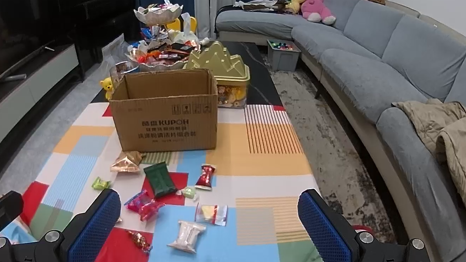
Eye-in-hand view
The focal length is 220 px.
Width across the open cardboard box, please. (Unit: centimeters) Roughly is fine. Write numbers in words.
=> twenty-four centimetres
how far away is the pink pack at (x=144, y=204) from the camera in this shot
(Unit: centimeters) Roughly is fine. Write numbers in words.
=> thirty-seven centimetres
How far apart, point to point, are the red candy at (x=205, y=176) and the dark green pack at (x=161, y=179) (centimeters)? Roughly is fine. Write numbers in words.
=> ten centimetres
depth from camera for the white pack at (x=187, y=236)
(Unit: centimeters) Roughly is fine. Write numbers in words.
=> thirty-three centimetres
